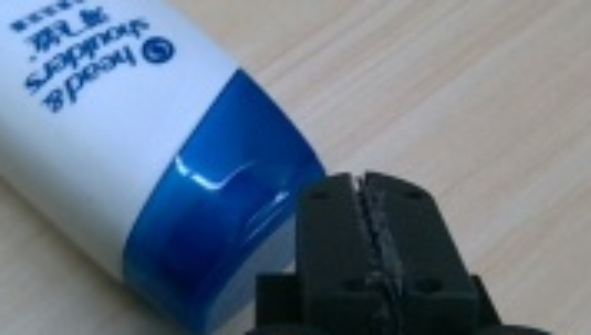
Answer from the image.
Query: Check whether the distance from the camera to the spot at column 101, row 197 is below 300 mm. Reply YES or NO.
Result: YES.
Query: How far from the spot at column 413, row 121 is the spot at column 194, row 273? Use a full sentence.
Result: The vector from the spot at column 194, row 273 to the spot at column 413, row 121 has a length of 91 mm.
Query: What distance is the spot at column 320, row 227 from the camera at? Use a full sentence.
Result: The depth of the spot at column 320, row 227 is 92 mm.
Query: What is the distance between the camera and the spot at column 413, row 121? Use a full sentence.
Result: In camera coordinates, the spot at column 413, row 121 has a depth of 203 mm.
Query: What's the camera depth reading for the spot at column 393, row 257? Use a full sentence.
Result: The photo places the spot at column 393, row 257 at a depth of 85 mm.
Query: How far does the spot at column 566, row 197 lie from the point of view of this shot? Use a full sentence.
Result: The camera is separated from the spot at column 566, row 197 by 195 mm.
